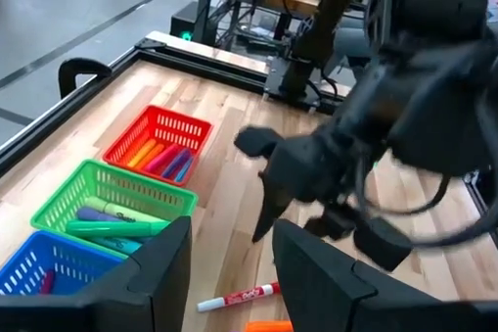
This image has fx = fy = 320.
Please identify whether the red basket at pixel column 162, row 125 or the marker at pixel column 269, row 289 is farther from the gripper's fingertips. the red basket
Is the green basket at pixel column 119, row 186 left or right of the fingertips from this viewpoint? left
Looking from the marker at pixel column 269, row 289 in the image, is the green basket at pixel column 119, row 186 up or down? up
